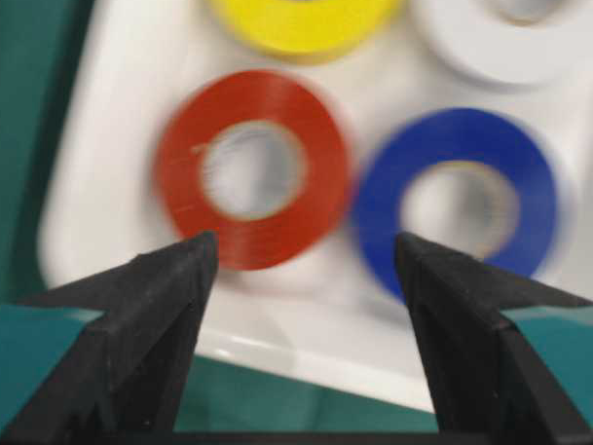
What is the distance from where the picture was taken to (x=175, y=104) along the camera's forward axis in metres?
0.251

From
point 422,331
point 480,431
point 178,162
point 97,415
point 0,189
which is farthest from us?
point 0,189

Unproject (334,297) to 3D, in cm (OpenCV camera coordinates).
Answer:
(1.5, 2.9, 24.4)

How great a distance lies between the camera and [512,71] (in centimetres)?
21.9

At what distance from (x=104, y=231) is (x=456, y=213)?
0.132 m

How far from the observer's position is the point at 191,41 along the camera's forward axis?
251mm

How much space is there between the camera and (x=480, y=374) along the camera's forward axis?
0.347 feet

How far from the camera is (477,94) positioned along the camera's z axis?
23.6cm

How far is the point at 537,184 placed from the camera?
21.7 cm

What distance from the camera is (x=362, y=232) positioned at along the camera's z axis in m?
0.224

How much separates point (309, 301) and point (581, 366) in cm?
15.8

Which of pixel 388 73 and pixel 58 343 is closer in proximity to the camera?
pixel 58 343

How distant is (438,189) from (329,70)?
64mm

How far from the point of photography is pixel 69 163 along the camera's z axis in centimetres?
21.7

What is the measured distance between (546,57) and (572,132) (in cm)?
3.3

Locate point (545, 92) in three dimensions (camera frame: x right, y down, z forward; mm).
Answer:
(94, -49, 235)

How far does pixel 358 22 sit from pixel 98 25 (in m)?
0.093

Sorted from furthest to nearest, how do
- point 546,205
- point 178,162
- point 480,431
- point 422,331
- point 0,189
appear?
point 0,189
point 178,162
point 546,205
point 422,331
point 480,431

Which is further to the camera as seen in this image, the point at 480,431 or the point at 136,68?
the point at 136,68

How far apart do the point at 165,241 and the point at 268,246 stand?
1.90 inches

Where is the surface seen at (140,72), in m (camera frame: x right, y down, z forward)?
(-0.060, -0.057, 0.236)

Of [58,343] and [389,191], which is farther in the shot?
[389,191]

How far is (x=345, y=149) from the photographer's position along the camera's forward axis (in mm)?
227
